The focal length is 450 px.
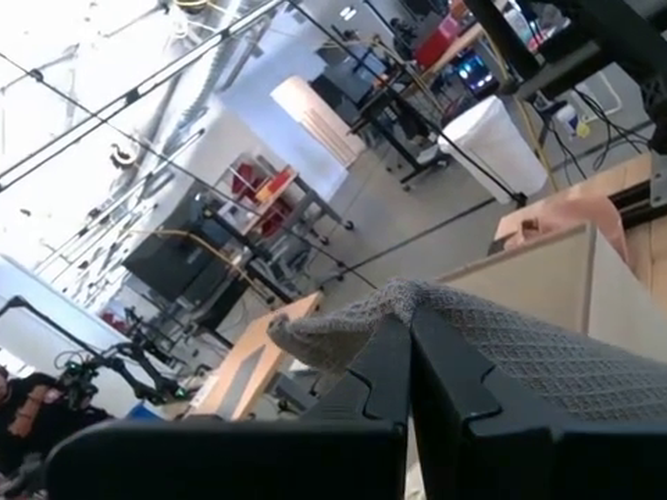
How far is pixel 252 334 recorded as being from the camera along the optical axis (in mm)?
2192

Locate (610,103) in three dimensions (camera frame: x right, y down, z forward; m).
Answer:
(1.569, -0.831, 2.424)

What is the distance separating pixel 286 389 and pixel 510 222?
4.991 feet

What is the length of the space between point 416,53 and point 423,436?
3833 mm

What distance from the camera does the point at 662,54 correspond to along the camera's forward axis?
19.54 inches

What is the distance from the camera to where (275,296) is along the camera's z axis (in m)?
2.895

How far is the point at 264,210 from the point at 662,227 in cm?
367.4

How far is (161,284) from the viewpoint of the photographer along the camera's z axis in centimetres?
253.1

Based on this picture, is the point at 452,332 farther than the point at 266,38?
No

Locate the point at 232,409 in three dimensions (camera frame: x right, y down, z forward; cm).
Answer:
(-36.0, 57.4, 164.5)

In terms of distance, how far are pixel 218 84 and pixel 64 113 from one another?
1384 millimetres

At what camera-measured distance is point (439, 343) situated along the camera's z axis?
0.083 m

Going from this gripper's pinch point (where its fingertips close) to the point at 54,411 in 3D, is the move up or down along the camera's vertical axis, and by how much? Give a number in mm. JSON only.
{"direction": "down", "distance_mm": 937}

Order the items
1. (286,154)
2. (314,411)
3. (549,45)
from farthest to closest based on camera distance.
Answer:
(286,154) > (549,45) > (314,411)

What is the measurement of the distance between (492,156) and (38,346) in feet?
9.479

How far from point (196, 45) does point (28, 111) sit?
4.682 feet

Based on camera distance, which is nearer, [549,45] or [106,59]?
[549,45]

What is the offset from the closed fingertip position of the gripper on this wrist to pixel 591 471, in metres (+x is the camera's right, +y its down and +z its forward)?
(0.002, -0.002, -0.074)

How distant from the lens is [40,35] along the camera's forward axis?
3322mm

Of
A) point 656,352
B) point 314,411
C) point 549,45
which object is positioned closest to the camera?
point 314,411

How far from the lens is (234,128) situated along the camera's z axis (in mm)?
4545

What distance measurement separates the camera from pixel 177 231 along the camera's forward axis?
8.505 feet

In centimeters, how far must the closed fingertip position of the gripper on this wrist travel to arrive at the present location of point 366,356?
3.3

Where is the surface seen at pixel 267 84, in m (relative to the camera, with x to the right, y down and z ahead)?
(-0.651, -1.656, 4.567)

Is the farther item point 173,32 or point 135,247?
point 173,32

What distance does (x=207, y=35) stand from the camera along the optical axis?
409.7cm

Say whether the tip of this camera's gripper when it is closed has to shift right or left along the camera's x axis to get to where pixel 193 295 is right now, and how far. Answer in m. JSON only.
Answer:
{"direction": "left", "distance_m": 0.795}
